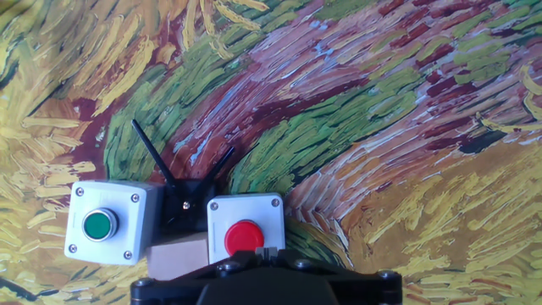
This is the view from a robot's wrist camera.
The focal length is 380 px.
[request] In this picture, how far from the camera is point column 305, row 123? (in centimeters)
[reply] 43.0
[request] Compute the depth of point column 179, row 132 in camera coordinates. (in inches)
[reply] 17.0
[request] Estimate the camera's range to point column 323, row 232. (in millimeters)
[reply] 425
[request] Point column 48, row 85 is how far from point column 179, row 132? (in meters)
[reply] 0.154
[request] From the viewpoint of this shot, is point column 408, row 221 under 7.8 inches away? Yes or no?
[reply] No.
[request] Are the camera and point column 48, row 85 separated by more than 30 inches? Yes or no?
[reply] No.
